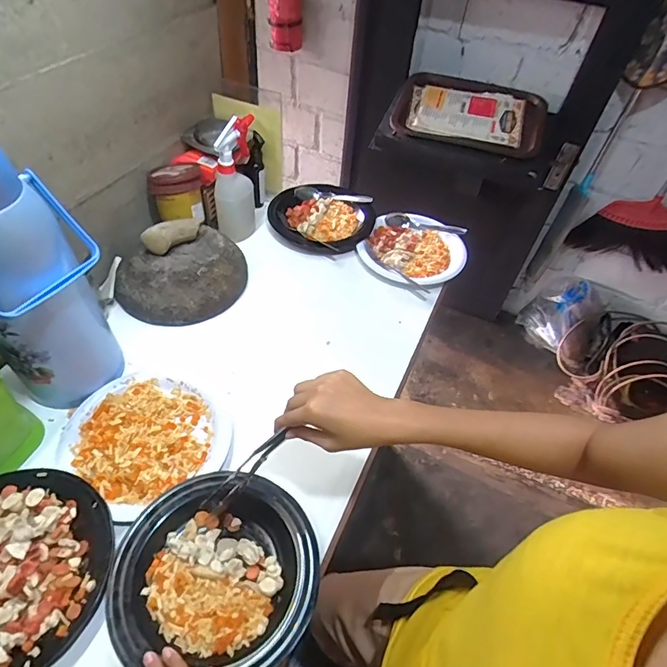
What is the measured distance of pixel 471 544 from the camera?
139.6cm

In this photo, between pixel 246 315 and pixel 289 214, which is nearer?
pixel 246 315

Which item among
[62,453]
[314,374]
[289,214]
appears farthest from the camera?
[289,214]

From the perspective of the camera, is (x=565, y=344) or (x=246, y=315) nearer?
(x=246, y=315)

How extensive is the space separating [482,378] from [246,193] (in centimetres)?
127.5

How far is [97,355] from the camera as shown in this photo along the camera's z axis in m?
0.662

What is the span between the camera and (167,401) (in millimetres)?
662

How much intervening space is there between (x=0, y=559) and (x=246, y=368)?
0.383 meters

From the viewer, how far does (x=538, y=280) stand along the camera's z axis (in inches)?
72.29

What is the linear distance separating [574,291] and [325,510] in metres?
1.469

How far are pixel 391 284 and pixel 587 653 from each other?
27.52 inches

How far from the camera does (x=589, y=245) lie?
161.6cm

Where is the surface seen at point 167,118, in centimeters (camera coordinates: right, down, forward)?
(-30.0, -38.9, 81.7)

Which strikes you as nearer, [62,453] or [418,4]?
[62,453]

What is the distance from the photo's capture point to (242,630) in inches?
18.98

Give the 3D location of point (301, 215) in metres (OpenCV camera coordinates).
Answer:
(-0.069, -0.255, 0.973)

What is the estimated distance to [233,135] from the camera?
783mm

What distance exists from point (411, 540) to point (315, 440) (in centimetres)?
108.7

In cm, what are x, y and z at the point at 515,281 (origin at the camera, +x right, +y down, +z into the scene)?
(77.2, -21.9, 190.8)

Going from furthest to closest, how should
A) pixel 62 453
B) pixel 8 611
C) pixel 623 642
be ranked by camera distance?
pixel 62 453
pixel 8 611
pixel 623 642

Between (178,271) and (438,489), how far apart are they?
1.087m

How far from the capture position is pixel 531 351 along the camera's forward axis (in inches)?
74.81

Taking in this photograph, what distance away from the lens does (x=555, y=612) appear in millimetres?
236
